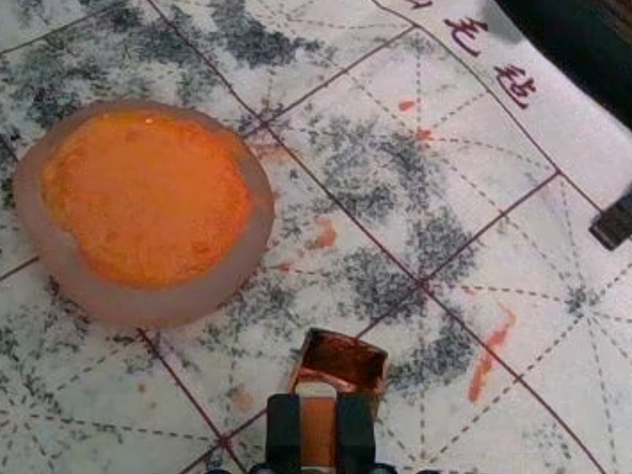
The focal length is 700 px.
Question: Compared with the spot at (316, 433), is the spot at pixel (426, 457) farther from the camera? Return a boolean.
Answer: true

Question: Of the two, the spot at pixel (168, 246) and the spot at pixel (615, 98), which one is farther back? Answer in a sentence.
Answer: Of the two, the spot at pixel (168, 246) and the spot at pixel (615, 98), the farther is the spot at pixel (615, 98).

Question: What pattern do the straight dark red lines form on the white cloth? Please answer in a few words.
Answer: A grid of squares

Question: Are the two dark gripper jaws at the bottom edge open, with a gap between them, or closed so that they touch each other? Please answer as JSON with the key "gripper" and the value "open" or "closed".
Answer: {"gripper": "open"}

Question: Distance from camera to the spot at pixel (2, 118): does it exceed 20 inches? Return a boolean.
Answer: false

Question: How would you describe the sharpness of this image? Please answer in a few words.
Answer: Somewhat soft and grainy

